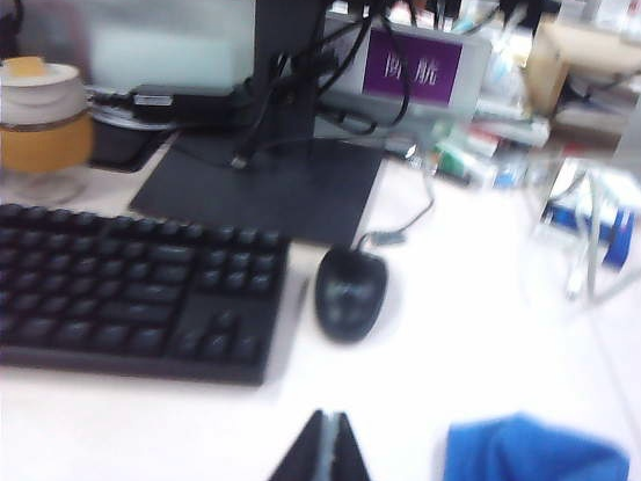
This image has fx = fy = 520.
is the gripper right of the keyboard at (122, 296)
yes

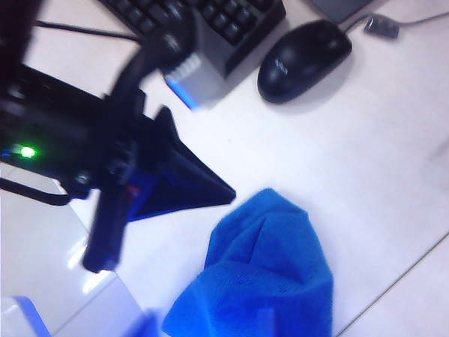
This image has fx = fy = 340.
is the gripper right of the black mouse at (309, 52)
no

